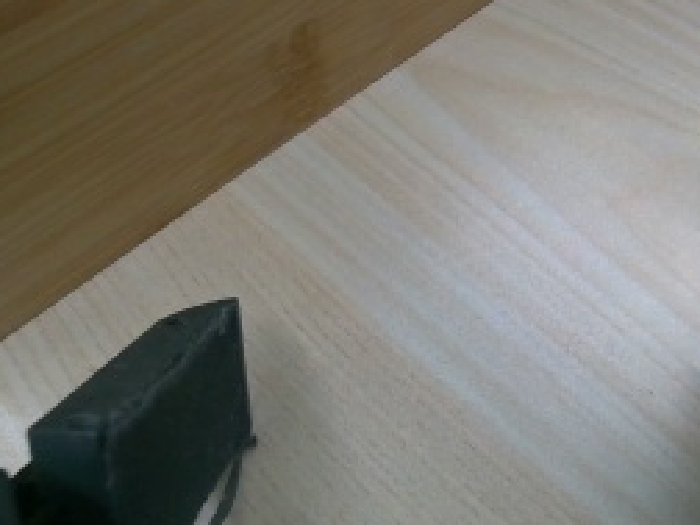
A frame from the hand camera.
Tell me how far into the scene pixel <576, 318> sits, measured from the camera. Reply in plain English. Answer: I'd estimate 4.1 in.
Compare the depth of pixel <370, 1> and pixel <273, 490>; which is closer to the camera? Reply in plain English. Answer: Pixel <273, 490>, I think.
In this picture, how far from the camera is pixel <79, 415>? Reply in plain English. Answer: I'd estimate 2.4 in.
